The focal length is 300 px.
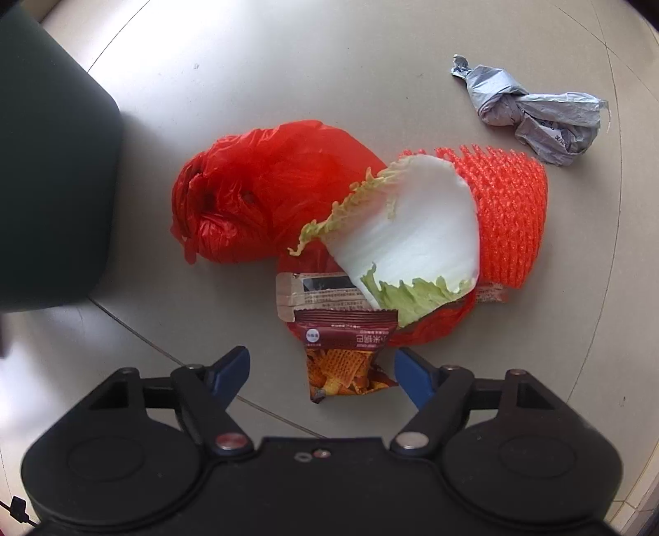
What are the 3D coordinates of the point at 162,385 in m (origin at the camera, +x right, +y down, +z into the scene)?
(-0.049, 0.032, 0.082)

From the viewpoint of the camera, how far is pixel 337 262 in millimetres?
181

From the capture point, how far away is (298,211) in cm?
17.3

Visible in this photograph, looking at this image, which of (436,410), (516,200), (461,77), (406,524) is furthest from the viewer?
(461,77)

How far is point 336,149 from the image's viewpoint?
16.1 cm

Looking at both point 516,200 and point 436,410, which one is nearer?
point 436,410

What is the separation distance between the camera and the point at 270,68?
21.1cm

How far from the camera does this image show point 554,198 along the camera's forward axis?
19.5cm

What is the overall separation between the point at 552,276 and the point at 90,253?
0.37 m

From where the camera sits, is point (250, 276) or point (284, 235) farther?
point (250, 276)

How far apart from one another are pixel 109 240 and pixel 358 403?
245 millimetres

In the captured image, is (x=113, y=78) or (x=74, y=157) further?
(x=113, y=78)

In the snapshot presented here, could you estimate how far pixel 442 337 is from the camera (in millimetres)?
205

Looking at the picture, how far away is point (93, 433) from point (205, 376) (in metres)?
0.05

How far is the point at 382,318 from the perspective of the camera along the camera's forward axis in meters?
0.17

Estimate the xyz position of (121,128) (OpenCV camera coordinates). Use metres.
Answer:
(-0.189, -0.145, 0.217)

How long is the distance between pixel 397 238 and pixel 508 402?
11.8 centimetres

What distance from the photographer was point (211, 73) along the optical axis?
0.22 m

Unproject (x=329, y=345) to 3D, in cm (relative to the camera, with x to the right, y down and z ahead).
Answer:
(0.4, 3.7, 17.6)

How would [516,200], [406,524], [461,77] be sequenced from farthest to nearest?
[461,77]
[516,200]
[406,524]

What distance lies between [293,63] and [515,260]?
0.743ft

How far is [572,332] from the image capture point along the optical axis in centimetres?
19.4

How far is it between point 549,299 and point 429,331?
4.51 inches
